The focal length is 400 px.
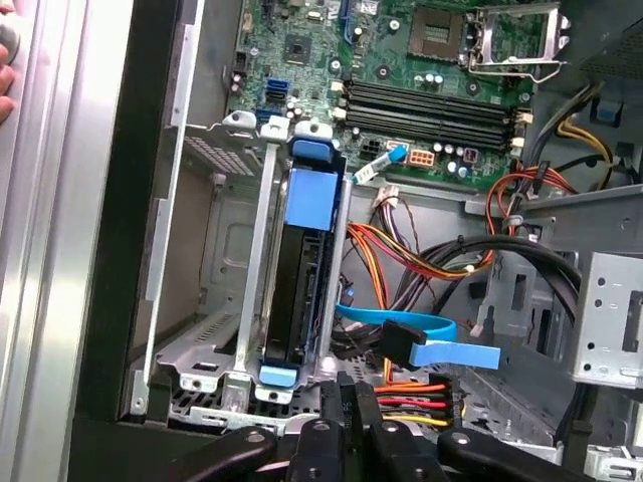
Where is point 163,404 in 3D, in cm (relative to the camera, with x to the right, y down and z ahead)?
(-7.0, 7.0, 17.5)

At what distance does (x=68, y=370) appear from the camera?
0.345 metres

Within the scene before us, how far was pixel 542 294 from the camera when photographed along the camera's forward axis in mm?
338

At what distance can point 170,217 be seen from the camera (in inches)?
6.89

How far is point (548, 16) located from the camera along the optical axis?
311 mm

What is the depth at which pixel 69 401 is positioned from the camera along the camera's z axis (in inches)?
13.58

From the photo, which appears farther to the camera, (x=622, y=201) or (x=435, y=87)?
(x=435, y=87)

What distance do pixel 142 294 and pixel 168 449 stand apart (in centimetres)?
6.8

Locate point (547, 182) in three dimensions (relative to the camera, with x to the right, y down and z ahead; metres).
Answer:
(0.166, -0.047, 0.291)

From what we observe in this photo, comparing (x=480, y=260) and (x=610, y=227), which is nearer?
(x=610, y=227)

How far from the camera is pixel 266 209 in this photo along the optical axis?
18.8cm

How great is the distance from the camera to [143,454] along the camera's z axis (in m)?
0.170

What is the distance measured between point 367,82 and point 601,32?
0.535ft

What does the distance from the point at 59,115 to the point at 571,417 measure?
42.9 centimetres

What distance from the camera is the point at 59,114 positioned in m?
0.338

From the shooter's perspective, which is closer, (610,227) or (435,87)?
(610,227)

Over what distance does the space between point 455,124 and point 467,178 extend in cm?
4.5

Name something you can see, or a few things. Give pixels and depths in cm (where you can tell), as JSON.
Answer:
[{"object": "grey sheet-metal drive cage", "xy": [216, 302], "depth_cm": 34.0}, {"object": "flat light-blue data cable", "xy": [442, 346]}]
